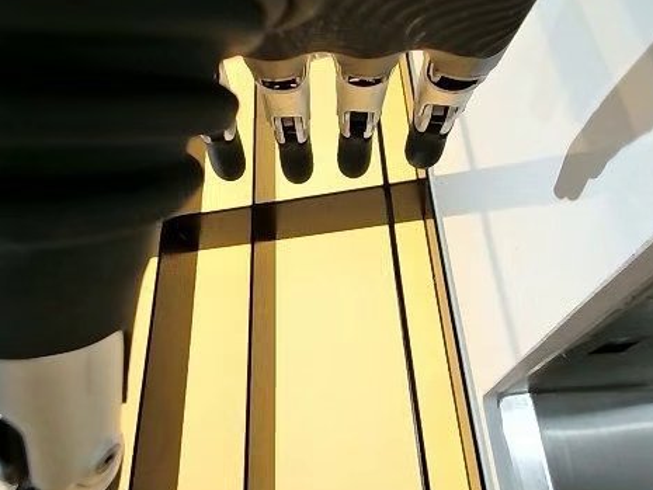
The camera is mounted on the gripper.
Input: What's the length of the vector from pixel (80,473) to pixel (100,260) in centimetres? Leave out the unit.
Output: 4.3
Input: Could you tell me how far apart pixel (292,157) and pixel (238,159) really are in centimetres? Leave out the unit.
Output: 2.2
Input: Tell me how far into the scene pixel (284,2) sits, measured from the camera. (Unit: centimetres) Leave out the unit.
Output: 7.0
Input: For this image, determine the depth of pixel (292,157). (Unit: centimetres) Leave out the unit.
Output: 18.3
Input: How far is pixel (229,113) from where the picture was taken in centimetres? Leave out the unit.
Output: 7.3
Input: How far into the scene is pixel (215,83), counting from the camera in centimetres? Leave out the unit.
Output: 7.0
